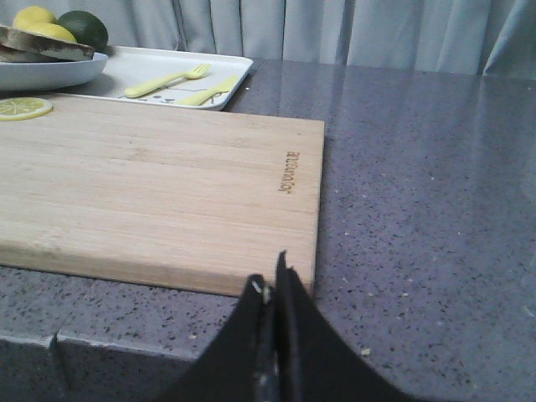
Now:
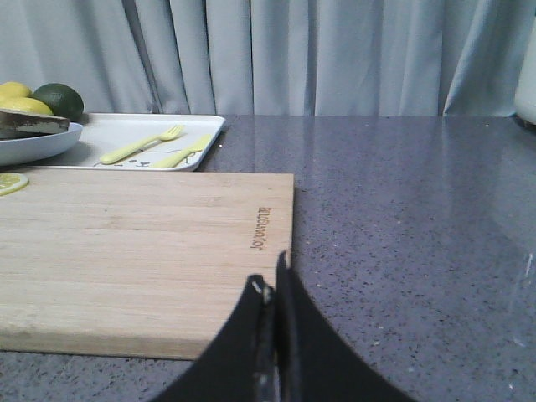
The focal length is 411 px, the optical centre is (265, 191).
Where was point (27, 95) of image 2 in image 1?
[51, 20]
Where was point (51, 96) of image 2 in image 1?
[75, 24]
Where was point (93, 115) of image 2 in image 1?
[118, 48]
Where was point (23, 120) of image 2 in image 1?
[48, 44]
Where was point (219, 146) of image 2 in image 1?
[246, 88]
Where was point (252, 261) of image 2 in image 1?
[280, 204]
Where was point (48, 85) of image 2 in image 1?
[72, 12]
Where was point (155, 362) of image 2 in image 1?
[179, 292]
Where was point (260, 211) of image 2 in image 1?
[288, 155]
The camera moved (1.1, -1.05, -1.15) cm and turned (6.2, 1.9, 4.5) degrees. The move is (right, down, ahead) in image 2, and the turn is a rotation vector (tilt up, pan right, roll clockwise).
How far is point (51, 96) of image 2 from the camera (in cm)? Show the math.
Same point in image 1: (75, 24)
Lens distortion: small
With the camera's turn undone = (75, 24) rotated by (-6.2, -1.9, -4.5) degrees = (55, 87)
Disparity in y = 87 − 96 = -9 px, too small to triangulate
Depth ≈ 63.1 cm
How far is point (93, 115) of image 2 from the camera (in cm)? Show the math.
Same point in image 1: (118, 48)
Lens distortion: small
With the camera's turn undone = (118, 48) rotated by (-6.2, -1.9, -4.5) degrees = (98, 107)
Disparity in y = 107 − 115 = -8 px, too small to triangulate
Depth ≈ 71.2 cm
